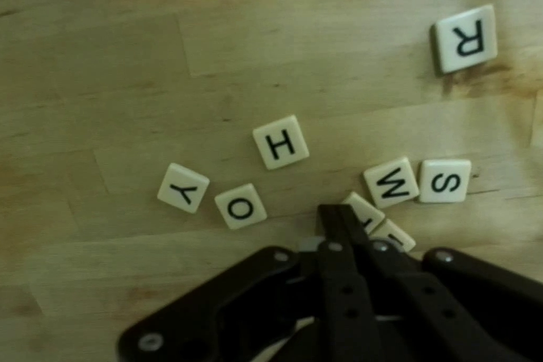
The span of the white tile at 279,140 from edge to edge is 2 centimetres.
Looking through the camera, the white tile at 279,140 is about 16 centimetres away.
